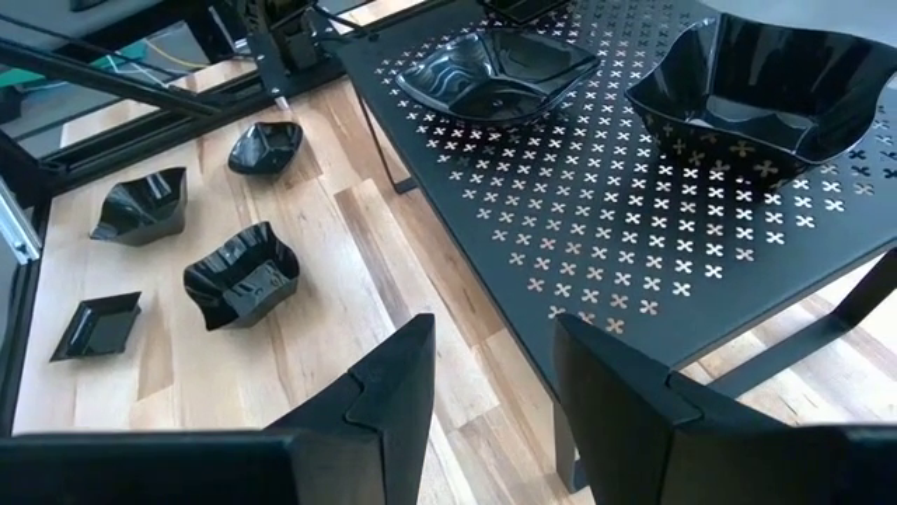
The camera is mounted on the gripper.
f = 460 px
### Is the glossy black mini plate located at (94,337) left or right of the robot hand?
left

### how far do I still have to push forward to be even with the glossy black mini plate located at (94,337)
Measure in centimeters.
25.3 centimeters

